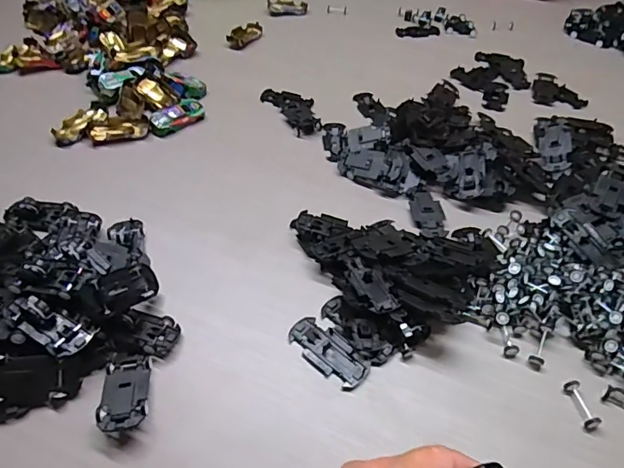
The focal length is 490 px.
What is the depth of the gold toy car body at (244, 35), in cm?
69.2
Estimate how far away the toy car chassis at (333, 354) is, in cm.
36.0
